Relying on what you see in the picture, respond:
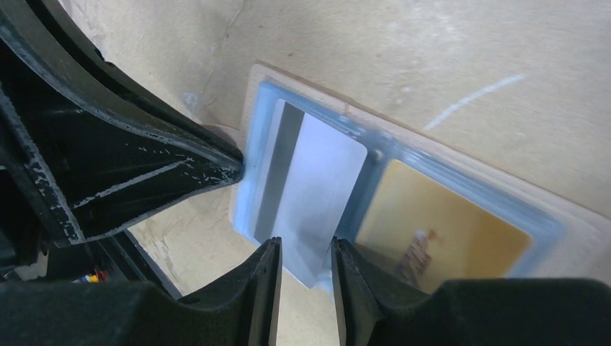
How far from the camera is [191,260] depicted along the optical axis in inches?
10.35

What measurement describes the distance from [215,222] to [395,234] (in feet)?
0.453

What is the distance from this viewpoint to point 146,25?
20.3 centimetres

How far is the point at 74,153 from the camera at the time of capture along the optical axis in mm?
117

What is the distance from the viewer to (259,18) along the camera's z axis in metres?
0.154

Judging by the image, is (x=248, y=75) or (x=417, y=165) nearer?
(x=417, y=165)

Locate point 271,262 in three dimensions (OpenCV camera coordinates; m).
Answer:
(-0.016, 0.035, 0.127)

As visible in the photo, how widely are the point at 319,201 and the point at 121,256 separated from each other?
284 millimetres

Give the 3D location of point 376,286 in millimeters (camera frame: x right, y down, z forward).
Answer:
(18, 29, 84)

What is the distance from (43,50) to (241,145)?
10.3 cm

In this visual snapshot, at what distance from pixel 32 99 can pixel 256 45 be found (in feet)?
0.315

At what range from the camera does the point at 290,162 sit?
0.536ft

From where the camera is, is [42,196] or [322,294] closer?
[42,196]

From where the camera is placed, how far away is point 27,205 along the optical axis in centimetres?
11.8

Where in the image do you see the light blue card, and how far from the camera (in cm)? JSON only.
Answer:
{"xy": [310, 187], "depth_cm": 15.9}

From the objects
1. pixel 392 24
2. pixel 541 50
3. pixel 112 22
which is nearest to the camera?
pixel 541 50

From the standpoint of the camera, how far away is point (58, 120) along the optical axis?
10.6 centimetres

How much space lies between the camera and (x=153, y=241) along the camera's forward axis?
0.958 feet
